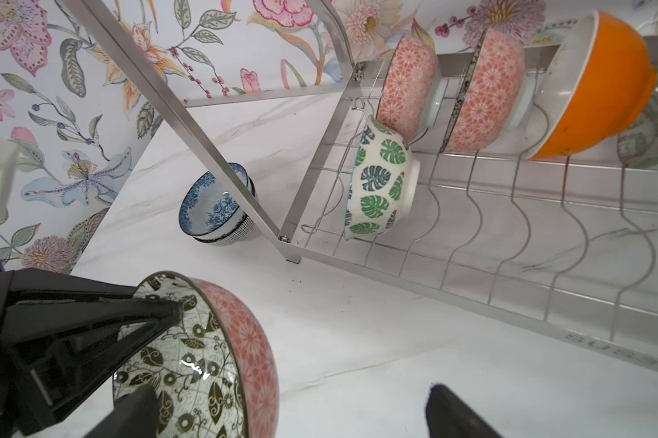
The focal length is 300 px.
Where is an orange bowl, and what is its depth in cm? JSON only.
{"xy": [599, 82], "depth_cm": 22.1}
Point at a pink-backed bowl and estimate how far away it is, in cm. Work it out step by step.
Position in the image: (414, 67)
Edges: (384, 80), (428, 95)
Size in pixels = √((428 - 384)² + (95 - 80)²) = 46 px
True size ≈ 4.6 cm
Distance = focal length · true size / size in pixels = 300 · 4.6 / 46 = 30.0 cm
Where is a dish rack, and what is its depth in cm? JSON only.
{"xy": [578, 247], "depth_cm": 28.4}
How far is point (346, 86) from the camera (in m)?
0.417
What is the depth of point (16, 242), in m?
0.577
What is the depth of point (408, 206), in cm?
27.7
